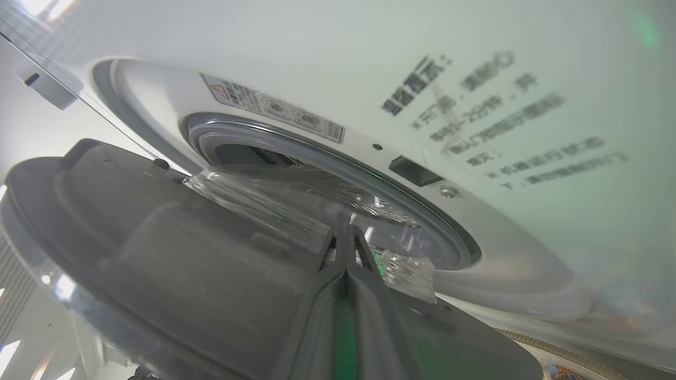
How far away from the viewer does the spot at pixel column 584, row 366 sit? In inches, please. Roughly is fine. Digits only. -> 11
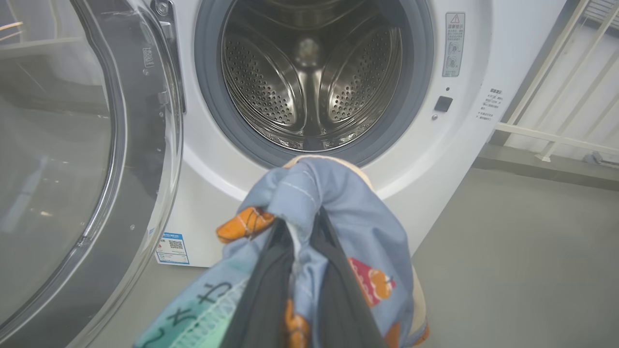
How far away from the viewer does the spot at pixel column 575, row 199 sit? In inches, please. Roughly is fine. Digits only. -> 46
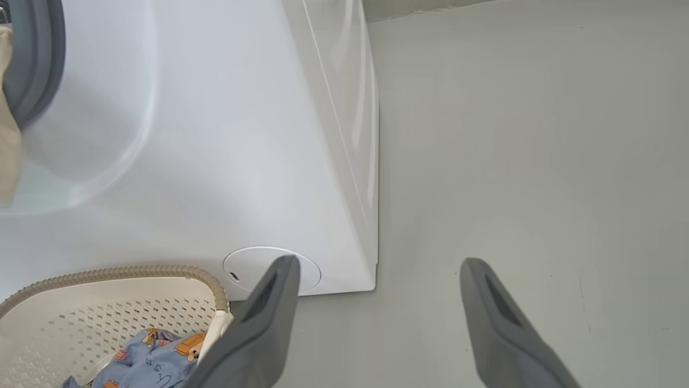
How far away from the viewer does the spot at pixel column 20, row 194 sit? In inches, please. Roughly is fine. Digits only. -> 15
